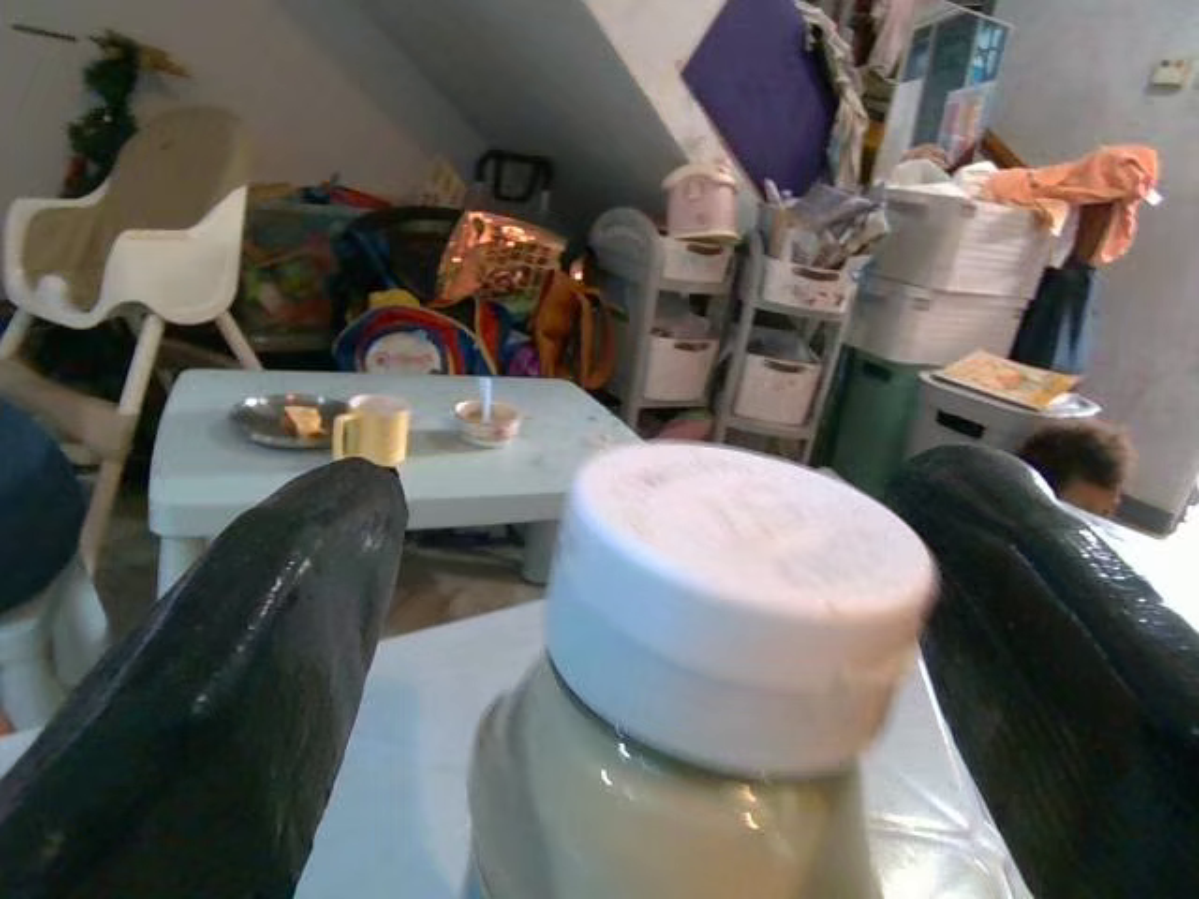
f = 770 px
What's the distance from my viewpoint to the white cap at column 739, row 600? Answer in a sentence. The white cap at column 739, row 600 has a depth from the camera of 2.5 inches.
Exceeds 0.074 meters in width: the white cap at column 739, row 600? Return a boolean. False
